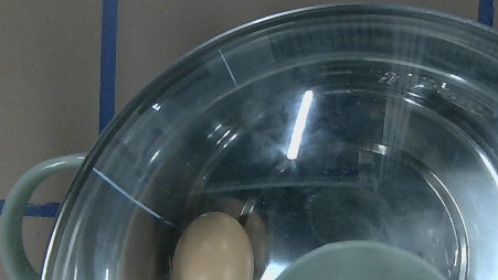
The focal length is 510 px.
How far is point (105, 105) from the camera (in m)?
0.339
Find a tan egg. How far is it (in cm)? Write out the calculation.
Pixel: (213, 259)
Edge pixels: (172, 262), (252, 272)
Apparent size = sqrt((252 - 172)**2 + (272 - 262)**2) = 81 px
Physical size ~ 4.1 cm
Distance from the camera = focal length * physical size / apparent size = 510 * 4.1 / 81 = 25.8 cm
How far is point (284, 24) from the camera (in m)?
0.205
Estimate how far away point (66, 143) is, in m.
0.342
